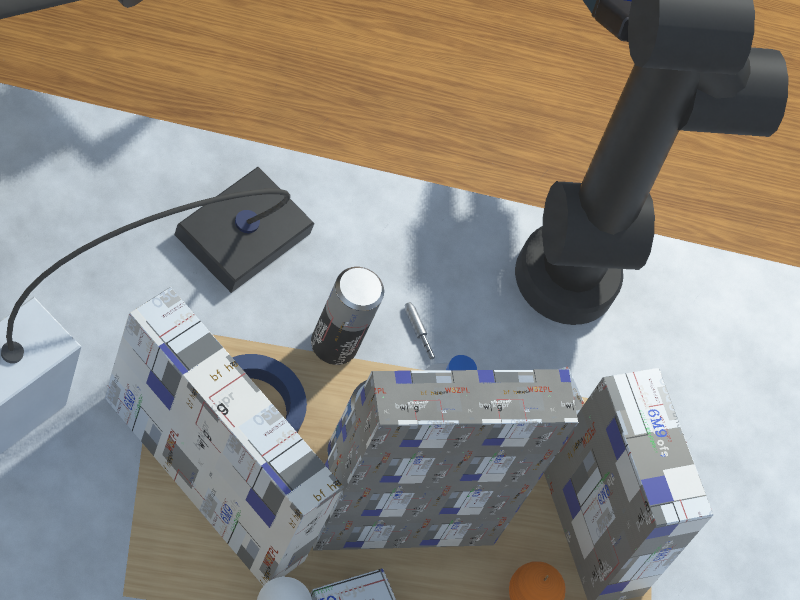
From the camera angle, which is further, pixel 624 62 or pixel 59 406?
pixel 624 62

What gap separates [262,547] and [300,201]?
18.27 inches

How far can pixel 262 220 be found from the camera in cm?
262.4

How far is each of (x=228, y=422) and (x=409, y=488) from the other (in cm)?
19.7

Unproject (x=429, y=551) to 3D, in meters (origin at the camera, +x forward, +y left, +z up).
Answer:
(2.508, -0.031, -0.267)

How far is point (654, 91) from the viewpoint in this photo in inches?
94.33

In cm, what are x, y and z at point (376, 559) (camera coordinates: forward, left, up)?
(248.9, 2.5, -27.3)

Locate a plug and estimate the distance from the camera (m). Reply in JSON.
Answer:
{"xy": [418, 327], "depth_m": 2.625}

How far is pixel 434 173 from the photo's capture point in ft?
12.134

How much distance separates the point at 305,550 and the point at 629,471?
342mm

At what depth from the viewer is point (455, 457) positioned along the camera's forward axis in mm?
2308

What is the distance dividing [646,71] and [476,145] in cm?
136.0

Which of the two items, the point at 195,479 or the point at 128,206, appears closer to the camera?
the point at 195,479

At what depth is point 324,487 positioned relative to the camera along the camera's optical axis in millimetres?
2301

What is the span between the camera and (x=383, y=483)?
92.22 inches

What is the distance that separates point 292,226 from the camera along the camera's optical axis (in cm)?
263.0

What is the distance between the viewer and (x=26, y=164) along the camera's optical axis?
2.619 meters

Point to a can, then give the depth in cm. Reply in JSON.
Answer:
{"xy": [347, 315], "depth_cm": 249.1}

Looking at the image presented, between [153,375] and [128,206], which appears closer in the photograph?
[153,375]
